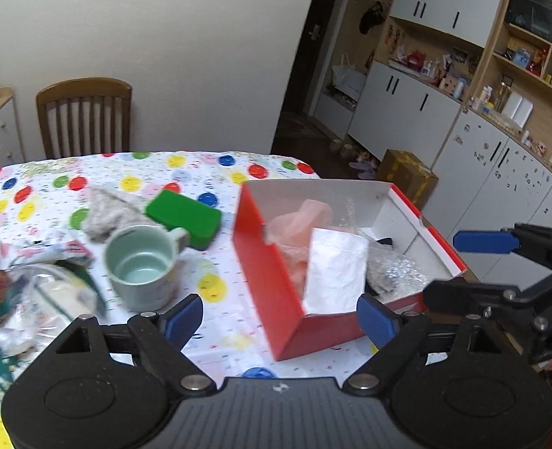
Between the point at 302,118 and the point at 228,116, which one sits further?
the point at 302,118

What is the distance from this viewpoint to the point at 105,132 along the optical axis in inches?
38.57

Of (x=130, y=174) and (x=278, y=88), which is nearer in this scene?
(x=130, y=174)

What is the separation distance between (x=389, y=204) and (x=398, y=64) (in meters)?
2.214

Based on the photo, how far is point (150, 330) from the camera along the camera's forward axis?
81 mm

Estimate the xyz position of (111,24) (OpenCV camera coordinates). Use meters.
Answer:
(-0.617, -0.748, 0.737)

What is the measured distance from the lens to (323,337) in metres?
0.280

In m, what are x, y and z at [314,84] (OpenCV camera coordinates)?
(0.410, -1.529, 2.826)

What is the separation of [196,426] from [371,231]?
0.514 metres

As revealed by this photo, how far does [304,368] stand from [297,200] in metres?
0.232

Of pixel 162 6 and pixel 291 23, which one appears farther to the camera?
pixel 291 23

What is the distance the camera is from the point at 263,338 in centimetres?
31.3

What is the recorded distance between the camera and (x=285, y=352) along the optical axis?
0.911ft

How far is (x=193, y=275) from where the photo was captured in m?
0.359

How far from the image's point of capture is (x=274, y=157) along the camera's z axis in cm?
64.4

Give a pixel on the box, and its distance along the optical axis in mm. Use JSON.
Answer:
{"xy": [271, 281], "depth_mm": 289}

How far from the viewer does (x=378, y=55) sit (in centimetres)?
205.8

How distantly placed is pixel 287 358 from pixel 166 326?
235 mm
